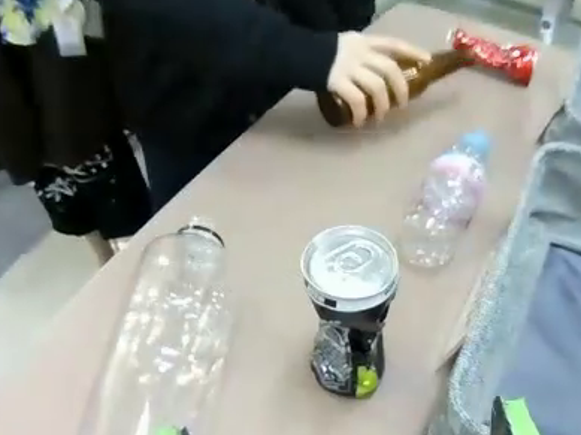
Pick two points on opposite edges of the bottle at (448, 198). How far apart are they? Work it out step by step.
True size ~ 5.4 cm
Opposite edges: (421, 186), (474, 211)
Apparent size = sqrt((474 - 421)**2 + (211 - 186)**2) = 59 px
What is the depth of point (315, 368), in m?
0.387
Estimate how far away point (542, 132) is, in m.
0.575
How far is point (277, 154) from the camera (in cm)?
56.0
